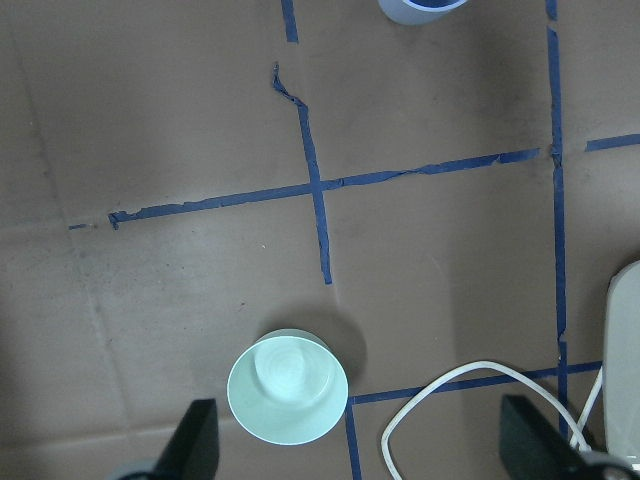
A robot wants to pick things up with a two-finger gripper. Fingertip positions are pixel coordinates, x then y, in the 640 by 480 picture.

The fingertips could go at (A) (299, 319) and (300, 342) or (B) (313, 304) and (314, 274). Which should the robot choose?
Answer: A

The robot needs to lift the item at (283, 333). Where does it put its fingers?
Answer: [[298, 344], [303, 318]]

